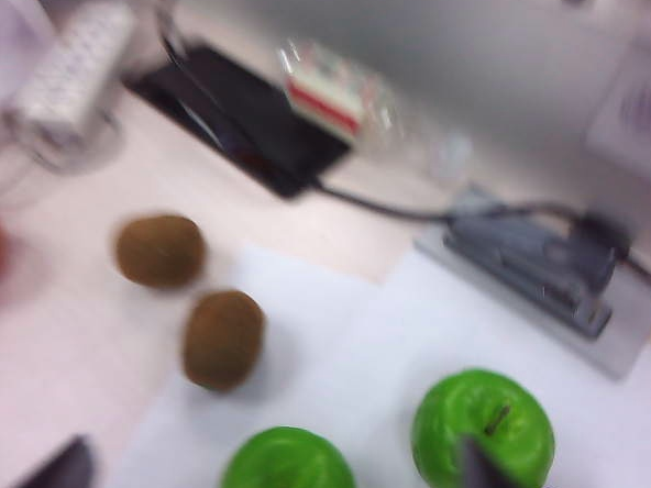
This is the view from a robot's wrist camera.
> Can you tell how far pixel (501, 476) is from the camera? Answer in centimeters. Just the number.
8.4
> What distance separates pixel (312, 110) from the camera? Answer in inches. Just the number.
19.0
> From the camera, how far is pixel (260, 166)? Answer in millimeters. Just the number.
485
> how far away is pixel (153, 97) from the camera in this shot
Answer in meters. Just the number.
0.548
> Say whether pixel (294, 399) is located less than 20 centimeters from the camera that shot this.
No
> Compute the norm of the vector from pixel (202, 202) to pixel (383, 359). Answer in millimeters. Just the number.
222
